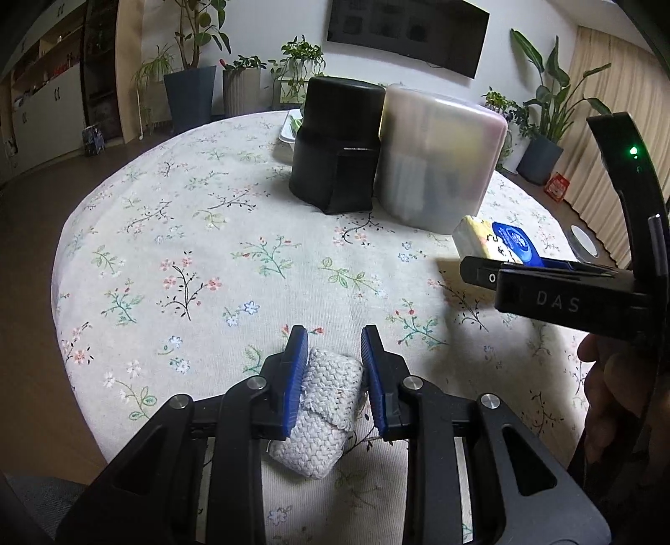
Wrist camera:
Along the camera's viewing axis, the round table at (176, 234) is 18.2 centimeters out.
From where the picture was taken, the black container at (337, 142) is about 19.2 centimeters away.
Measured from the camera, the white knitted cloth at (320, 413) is 8.3 centimeters away.
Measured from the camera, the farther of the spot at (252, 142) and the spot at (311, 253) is the spot at (252, 142).
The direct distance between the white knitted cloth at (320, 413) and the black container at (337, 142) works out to 18.9 centimeters.
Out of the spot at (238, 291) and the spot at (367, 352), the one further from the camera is the spot at (238, 291).
